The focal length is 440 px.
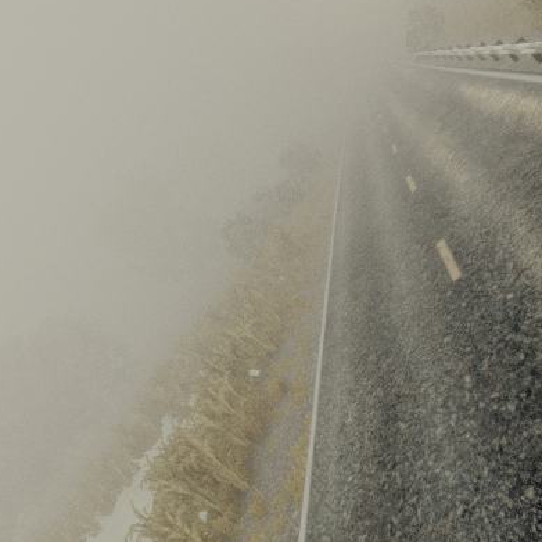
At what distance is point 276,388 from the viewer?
11.1 metres

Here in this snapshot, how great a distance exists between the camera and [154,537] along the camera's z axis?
968 centimetres

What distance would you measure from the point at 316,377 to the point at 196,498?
3721 mm

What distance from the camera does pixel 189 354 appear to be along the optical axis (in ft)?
70.1

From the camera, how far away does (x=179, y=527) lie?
763 centimetres

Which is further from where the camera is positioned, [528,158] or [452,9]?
[452,9]

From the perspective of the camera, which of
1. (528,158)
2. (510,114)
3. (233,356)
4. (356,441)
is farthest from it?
(233,356)

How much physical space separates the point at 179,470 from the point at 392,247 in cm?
726

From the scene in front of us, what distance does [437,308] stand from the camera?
7688 millimetres

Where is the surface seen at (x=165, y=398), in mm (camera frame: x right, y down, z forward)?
(-5555, 6688, 22385)

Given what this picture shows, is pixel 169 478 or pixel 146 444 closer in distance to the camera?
pixel 169 478

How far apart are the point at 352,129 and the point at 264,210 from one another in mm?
9816

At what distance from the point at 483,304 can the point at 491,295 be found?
16 centimetres

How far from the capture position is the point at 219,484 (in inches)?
380

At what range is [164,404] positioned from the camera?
19.1m

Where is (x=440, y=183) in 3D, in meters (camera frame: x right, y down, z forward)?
(4.16, -2.15, 11.79)

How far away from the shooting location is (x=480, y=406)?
5388 mm

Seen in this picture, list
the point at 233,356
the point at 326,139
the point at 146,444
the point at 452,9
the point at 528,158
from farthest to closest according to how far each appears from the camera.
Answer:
the point at 326,139, the point at 452,9, the point at 146,444, the point at 233,356, the point at 528,158

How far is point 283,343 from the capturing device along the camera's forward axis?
46.9 ft

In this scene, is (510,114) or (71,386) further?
(71,386)
